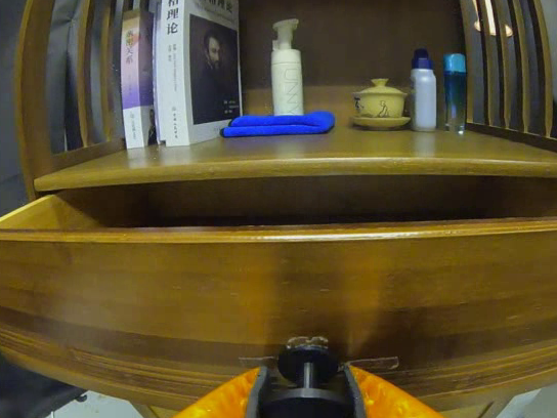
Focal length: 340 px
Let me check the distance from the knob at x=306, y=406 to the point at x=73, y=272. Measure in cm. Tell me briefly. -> Looks like 12.5 cm.
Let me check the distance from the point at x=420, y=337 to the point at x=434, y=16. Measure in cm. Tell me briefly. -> Looks like 61.0 cm.
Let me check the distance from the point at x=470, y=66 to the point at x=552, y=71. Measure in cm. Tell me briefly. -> Looks like 22.2 cm.
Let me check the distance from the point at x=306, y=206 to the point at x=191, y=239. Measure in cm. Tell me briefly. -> Looks like 28.6 cm.
